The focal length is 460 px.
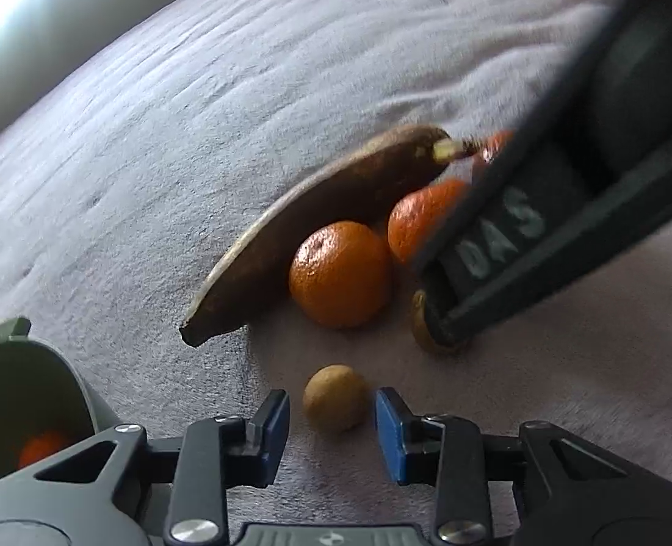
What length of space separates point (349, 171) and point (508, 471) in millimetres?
158

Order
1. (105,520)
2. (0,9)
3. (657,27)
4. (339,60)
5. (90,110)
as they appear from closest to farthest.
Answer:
(657,27) → (105,520) → (339,60) → (90,110) → (0,9)

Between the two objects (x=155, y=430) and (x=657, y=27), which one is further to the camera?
(x=155, y=430)

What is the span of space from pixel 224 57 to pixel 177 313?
15.94 inches

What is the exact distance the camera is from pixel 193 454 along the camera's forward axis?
8.6 centimetres

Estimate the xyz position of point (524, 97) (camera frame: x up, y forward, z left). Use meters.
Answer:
(0.109, 0.250, -0.116)

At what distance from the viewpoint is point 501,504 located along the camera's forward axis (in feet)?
0.41

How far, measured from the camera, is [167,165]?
0.37 m

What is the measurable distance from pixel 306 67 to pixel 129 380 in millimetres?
311

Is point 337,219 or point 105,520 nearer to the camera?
point 105,520

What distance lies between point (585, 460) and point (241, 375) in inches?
6.16

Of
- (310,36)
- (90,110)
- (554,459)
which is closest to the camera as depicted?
(554,459)

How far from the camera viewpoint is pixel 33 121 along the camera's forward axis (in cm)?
95.8

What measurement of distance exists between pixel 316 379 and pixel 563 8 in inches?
14.64

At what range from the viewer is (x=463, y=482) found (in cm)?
7.5

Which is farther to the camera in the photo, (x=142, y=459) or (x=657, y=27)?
(x=142, y=459)

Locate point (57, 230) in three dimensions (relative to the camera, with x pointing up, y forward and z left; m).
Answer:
(0.046, 0.402, 0.283)

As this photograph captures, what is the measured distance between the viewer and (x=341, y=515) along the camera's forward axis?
0.15 meters

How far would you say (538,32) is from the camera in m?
0.30

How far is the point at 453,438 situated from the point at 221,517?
53 mm

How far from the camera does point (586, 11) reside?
0.30m

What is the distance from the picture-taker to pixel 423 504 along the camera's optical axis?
138mm

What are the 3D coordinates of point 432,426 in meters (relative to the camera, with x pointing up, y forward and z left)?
(-0.037, 0.105, -0.024)
